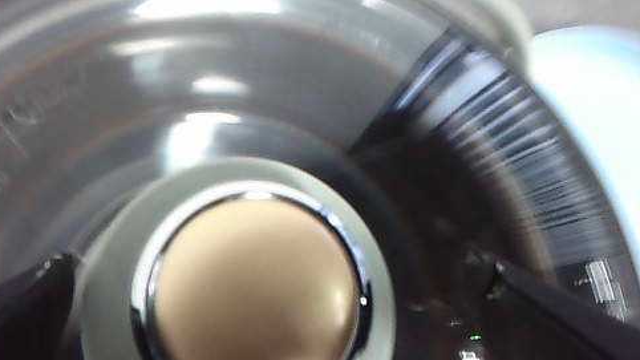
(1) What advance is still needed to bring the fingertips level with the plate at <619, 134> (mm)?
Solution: 224 mm.
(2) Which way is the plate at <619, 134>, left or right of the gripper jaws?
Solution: Right.
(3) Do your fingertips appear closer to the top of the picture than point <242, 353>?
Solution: Yes.
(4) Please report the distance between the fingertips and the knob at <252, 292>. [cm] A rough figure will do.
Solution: 2 cm.
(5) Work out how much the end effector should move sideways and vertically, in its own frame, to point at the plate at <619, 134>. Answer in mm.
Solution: Right 207 mm, then down 46 mm.
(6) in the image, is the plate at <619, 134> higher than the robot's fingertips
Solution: Yes.
